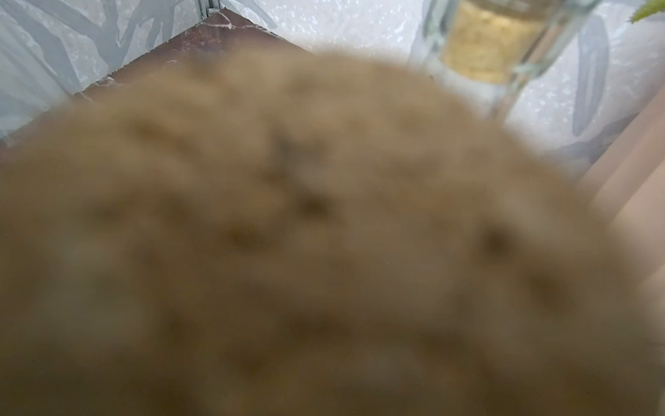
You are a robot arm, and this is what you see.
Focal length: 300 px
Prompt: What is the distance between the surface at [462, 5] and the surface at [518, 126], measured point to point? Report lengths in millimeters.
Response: 406

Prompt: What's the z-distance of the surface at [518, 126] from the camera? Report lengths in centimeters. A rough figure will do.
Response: 41

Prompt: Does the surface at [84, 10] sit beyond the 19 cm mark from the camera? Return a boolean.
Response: true

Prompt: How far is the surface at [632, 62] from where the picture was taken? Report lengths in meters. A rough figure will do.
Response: 0.33

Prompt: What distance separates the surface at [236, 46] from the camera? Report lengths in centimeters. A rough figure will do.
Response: 48

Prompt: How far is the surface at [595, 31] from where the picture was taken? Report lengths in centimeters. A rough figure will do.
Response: 33

